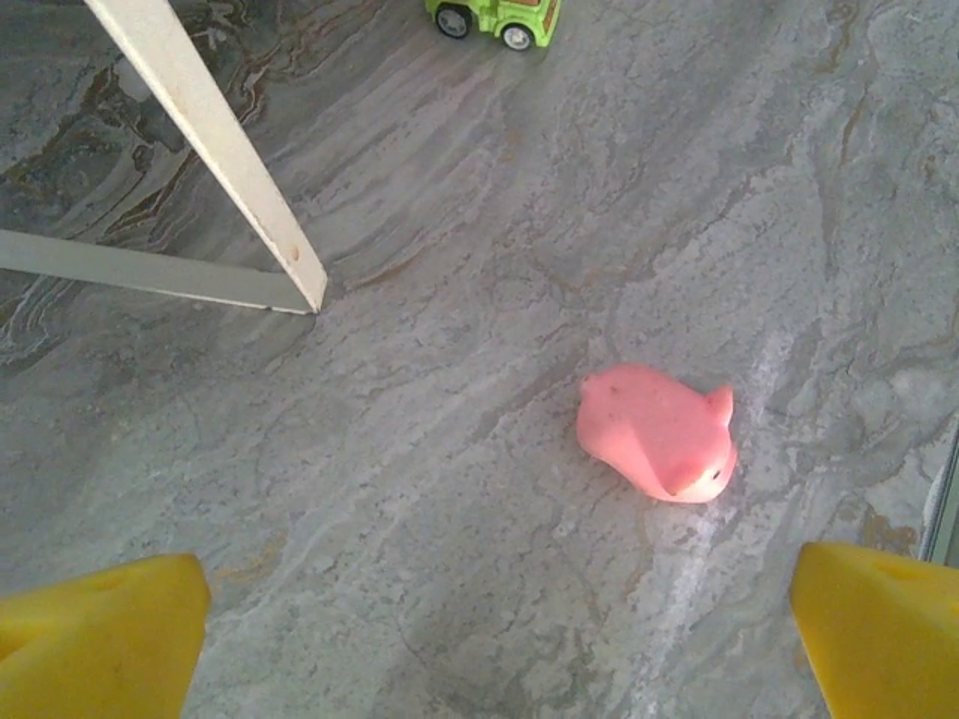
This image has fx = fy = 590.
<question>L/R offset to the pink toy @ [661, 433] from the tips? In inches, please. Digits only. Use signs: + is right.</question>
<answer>+1.7</answer>
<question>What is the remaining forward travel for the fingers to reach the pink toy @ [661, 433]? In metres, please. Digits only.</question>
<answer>0.061</answer>
